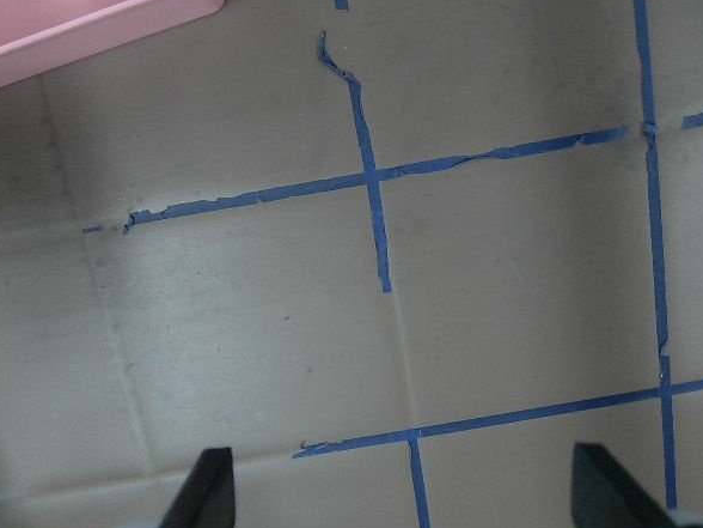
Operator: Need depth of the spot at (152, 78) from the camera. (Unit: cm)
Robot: 45.3 cm
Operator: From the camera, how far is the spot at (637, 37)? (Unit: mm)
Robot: 447 mm
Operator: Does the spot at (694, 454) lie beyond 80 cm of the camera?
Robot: No
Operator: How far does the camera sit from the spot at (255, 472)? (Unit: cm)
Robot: 52.5 cm
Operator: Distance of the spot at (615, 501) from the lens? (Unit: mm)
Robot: 119 mm
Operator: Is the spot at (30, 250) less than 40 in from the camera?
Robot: Yes
